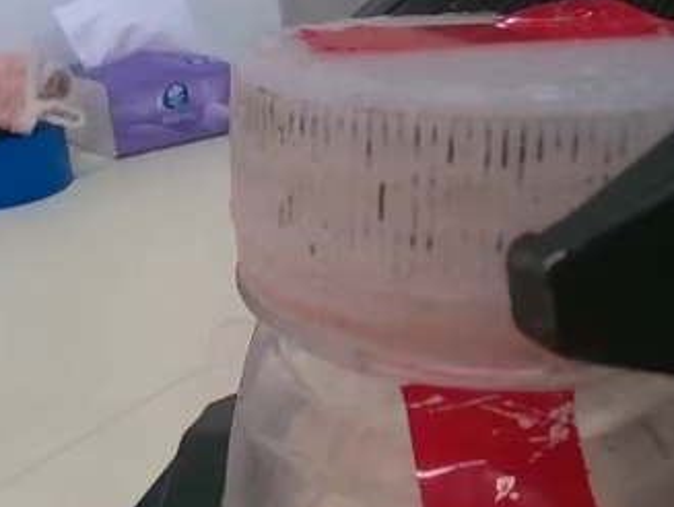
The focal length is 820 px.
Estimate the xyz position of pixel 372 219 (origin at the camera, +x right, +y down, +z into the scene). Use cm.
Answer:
(0.3, -0.2, 5.8)

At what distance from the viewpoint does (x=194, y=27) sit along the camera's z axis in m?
0.729

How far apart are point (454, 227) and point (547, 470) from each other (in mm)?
19

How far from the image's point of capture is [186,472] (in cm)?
7.0

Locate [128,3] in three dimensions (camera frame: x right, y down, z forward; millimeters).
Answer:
(-169, -203, 691)

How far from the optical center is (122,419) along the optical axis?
0.320 metres

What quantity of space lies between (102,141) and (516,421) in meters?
0.647

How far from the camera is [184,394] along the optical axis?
13.25 inches

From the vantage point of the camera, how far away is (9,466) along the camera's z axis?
0.293m

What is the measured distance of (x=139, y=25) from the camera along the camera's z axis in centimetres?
69.3

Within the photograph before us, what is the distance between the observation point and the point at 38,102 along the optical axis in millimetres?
571

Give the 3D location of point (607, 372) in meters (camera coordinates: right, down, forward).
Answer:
(0.020, 0.009, 0.060)

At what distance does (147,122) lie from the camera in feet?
2.208

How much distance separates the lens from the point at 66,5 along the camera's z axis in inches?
26.40
